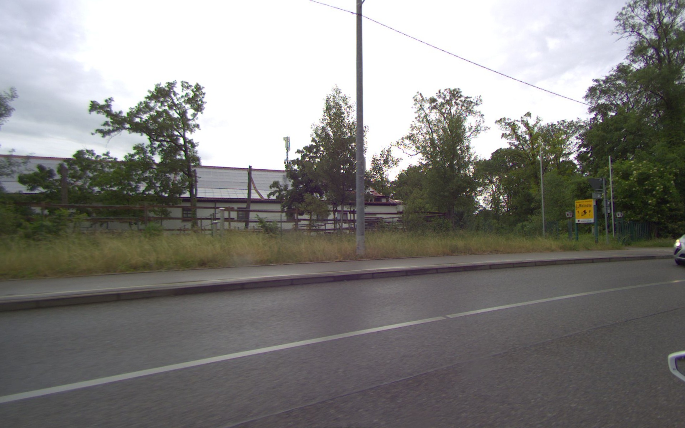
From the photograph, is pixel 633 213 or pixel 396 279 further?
pixel 633 213

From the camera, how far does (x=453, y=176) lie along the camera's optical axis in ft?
65.7

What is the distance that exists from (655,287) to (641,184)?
2243 centimetres

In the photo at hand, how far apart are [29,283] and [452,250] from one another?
1235 cm

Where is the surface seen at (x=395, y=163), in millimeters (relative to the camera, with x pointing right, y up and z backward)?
(2687, 2728, -18904)

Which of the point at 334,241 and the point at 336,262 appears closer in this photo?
the point at 336,262

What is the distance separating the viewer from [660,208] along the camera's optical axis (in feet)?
80.8

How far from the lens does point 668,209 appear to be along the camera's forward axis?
2449 centimetres

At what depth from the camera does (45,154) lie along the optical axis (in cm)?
5272

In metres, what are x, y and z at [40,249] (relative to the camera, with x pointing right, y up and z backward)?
(-8.33, -0.86, -9.60)

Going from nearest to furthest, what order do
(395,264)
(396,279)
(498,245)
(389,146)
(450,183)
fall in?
(396,279) < (395,264) < (498,245) < (389,146) < (450,183)

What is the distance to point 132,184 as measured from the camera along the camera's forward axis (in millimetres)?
36439

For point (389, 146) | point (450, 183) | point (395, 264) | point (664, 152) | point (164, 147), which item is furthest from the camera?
point (164, 147)

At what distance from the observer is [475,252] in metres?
13.8

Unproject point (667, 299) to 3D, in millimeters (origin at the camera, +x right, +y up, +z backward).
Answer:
(6061, -1490, -6603)

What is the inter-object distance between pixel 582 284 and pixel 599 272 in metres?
2.51

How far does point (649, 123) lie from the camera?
33.4 metres

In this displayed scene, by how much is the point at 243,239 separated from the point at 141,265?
3.16 m

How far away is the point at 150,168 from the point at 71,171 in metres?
7.53

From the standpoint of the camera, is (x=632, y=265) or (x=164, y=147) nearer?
(x=632, y=265)

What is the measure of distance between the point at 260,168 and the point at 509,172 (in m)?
51.5

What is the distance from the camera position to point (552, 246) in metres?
16.5

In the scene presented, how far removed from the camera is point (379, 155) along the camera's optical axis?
61.1ft
